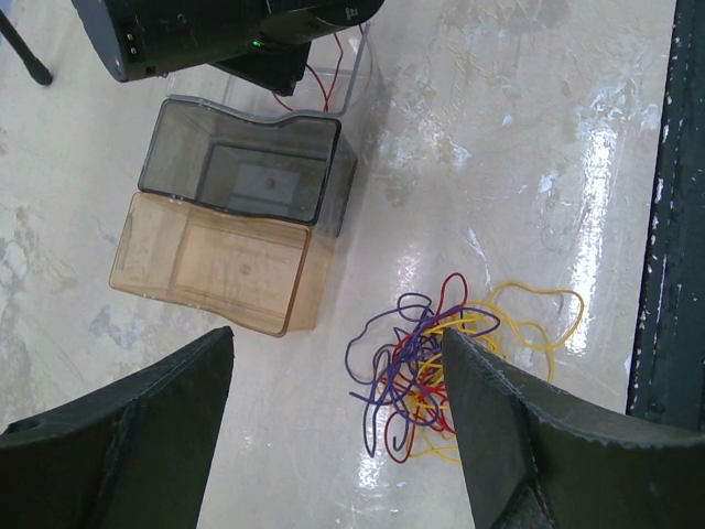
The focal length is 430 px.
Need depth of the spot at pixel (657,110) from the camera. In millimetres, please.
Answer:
313
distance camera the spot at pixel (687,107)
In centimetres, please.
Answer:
30.6
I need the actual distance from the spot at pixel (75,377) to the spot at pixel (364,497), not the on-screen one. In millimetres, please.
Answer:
301
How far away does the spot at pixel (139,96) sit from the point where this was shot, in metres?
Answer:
0.442
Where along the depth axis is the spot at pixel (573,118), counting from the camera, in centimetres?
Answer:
32.8
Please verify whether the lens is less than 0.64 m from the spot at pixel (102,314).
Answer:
yes
